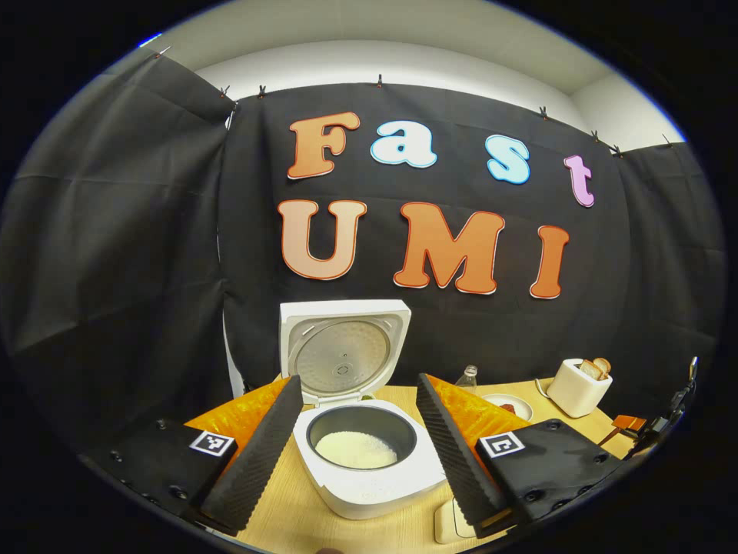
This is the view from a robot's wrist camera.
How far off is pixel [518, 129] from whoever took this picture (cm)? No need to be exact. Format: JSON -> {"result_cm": 69}
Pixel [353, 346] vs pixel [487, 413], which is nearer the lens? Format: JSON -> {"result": "pixel [487, 413]"}
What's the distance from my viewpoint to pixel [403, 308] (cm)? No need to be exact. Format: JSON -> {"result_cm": 43}
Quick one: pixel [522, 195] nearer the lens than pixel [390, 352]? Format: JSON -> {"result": false}
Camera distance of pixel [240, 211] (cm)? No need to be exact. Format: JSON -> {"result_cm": 85}
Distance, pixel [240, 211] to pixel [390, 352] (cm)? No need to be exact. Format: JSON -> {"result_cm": 82}
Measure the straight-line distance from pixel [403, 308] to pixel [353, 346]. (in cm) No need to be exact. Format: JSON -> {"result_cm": 12}
